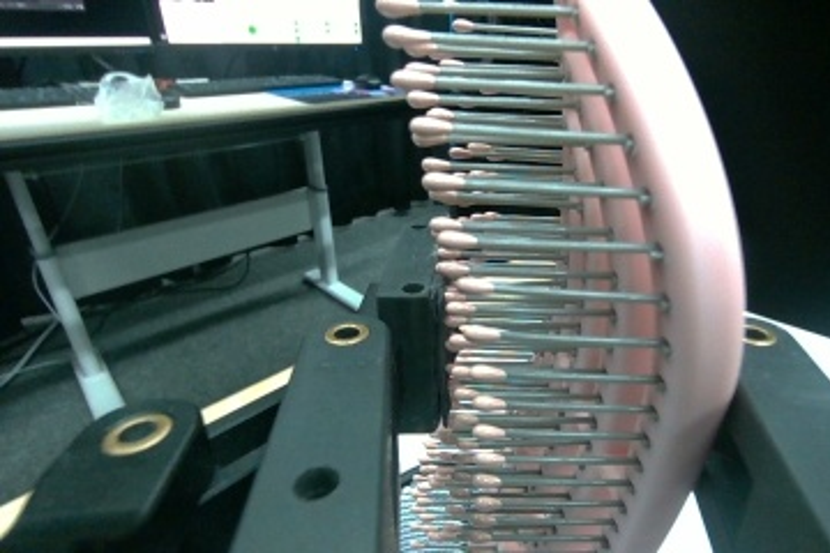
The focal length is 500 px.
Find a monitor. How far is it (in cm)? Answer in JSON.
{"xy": [199, 21], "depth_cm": 130.8}
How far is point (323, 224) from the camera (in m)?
1.752
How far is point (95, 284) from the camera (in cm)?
136.9
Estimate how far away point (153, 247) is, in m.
1.450
